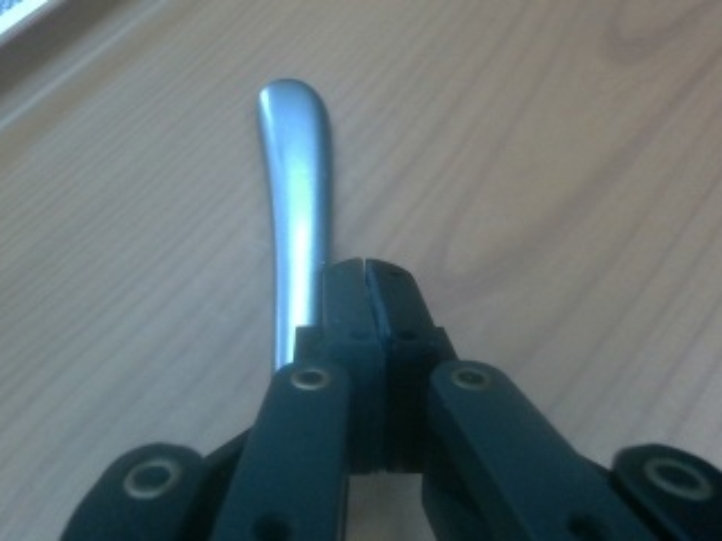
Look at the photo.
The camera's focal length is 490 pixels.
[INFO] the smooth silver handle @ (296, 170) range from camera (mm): 122
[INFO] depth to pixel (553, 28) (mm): 157
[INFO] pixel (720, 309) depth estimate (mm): 132
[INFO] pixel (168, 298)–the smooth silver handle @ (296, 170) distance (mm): 44
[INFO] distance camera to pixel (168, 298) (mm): 110
